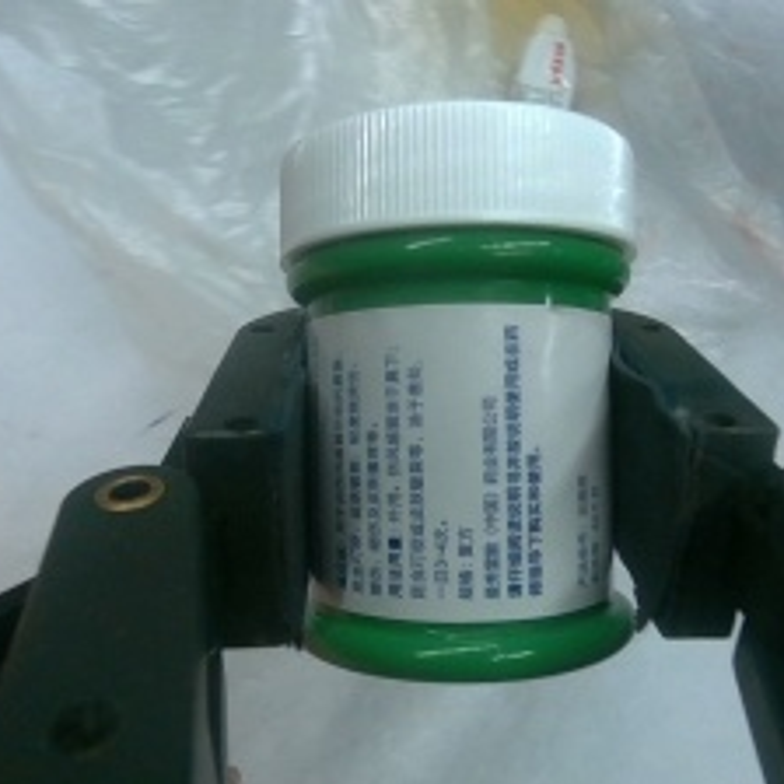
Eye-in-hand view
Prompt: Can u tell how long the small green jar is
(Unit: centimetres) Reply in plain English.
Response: My estimate is 6.4 centimeters.

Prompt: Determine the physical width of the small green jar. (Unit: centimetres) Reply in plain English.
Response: About 3.6 centimeters.

